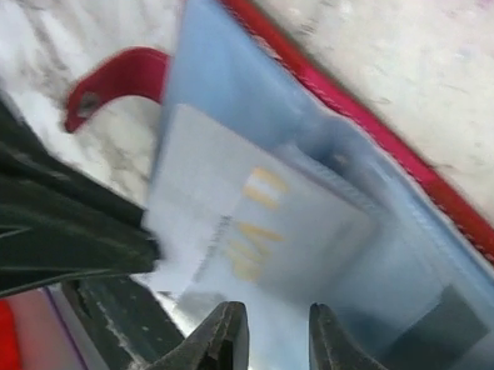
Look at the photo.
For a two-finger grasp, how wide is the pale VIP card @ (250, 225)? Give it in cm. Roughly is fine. 5 centimeters
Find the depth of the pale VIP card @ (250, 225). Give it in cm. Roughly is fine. 15 centimeters
